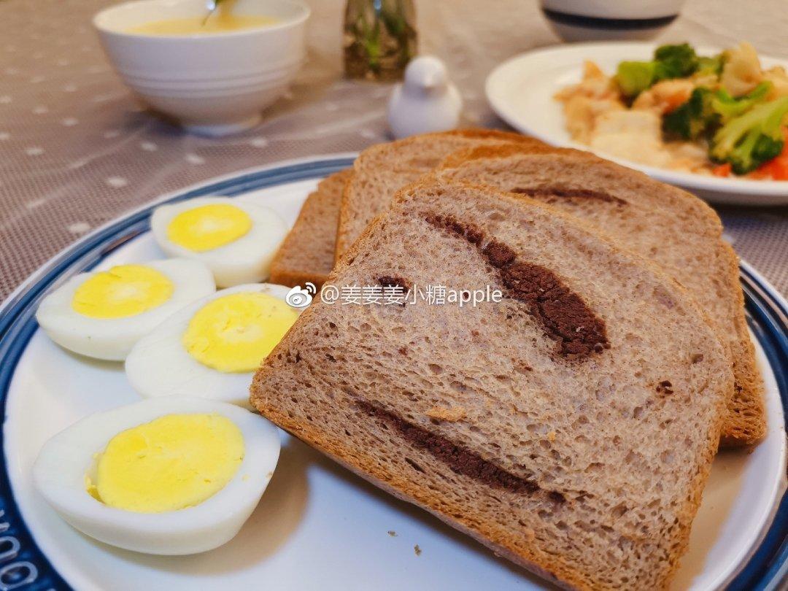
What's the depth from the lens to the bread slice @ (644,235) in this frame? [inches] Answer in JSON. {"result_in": 8.6}
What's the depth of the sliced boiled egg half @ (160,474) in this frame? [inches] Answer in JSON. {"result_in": 6.8}
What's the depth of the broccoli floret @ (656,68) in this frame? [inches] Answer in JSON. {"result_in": 12.9}
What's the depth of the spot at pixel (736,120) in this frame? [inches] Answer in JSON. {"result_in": 11.5}
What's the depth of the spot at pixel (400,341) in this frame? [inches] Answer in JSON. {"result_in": 7.5}
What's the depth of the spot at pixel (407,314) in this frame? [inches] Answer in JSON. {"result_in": 7.6}
